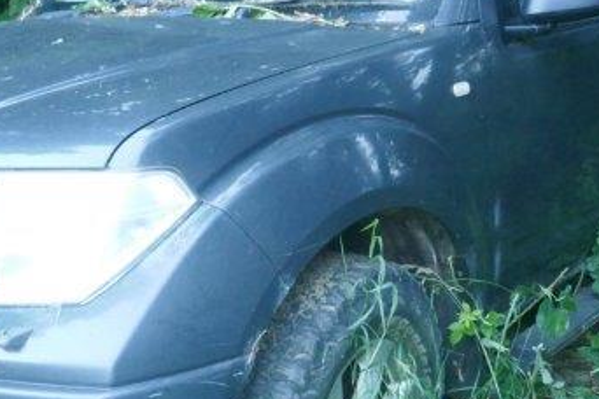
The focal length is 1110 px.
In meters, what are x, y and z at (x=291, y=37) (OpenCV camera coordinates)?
(-0.02, -0.38, 2.60)

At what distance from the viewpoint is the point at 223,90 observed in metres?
2.19

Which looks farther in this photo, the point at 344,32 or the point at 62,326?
the point at 344,32

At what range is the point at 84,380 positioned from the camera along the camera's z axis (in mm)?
1840

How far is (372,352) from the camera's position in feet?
7.68

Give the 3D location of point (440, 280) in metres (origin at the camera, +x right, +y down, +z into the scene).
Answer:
(0.33, 0.19, 2.64)

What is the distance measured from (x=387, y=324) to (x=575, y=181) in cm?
104

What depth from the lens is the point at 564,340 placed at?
309cm

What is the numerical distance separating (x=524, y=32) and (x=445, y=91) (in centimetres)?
41

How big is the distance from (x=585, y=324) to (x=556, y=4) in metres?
0.98

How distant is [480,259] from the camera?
2796 mm

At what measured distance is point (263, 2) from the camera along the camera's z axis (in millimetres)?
2928

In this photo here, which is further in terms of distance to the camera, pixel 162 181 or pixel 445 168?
pixel 445 168

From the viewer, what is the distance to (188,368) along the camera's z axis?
192 centimetres

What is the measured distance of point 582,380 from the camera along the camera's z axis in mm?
3472

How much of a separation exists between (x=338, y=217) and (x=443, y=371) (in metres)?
0.63

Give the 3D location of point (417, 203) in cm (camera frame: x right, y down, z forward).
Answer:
(26, 1, 250)

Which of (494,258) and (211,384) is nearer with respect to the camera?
(211,384)

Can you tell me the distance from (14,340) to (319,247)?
0.63 m

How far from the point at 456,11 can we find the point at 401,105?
1.27 feet

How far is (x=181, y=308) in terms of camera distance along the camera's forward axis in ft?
6.25
